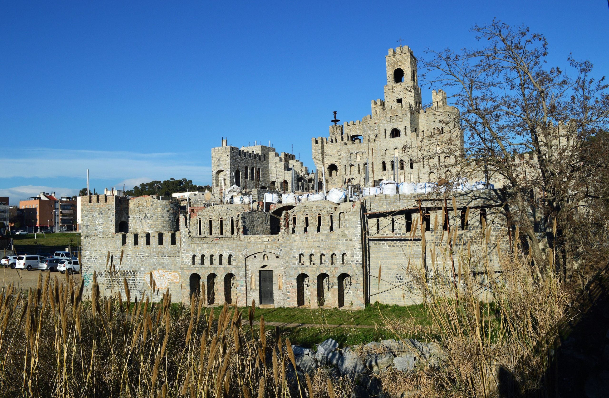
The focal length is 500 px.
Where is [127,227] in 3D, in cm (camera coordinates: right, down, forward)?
(-1116, 181, 3134)

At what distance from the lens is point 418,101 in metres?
50.8

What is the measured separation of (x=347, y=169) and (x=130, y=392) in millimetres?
43038

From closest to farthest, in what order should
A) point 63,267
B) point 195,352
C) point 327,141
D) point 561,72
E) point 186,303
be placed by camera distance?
point 195,352 < point 561,72 < point 186,303 < point 63,267 < point 327,141

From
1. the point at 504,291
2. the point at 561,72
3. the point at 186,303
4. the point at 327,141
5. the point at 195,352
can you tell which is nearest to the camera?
the point at 195,352

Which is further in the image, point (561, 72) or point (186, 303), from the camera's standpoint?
point (186, 303)

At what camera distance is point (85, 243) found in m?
30.4

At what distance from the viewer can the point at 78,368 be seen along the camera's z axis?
906cm

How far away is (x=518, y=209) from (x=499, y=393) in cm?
1111

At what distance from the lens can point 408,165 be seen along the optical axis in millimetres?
46844

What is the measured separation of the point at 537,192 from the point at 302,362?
13.8m

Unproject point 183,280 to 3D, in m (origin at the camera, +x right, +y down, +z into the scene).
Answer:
(-6.61, 4.41, 27.08)

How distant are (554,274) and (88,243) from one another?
26422 millimetres

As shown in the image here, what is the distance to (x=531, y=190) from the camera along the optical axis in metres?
22.2

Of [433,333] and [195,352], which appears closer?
[195,352]

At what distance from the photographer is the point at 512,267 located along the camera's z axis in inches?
431

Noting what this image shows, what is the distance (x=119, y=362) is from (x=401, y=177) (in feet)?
134

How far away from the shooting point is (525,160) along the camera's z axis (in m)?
20.2

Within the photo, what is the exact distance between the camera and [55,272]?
121 ft

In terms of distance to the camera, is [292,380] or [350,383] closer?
[292,380]

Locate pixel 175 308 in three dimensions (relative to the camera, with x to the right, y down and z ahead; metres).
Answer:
(-5.87, 5.01, 22.69)

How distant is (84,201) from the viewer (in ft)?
101

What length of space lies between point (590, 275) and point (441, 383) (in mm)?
8737
